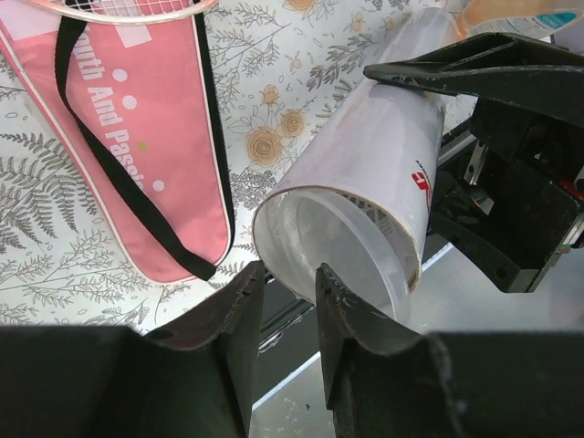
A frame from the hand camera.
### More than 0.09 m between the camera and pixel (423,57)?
Yes

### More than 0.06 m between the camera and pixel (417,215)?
Yes

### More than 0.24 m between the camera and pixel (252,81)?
Yes

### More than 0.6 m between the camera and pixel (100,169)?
No

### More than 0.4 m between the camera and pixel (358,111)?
No

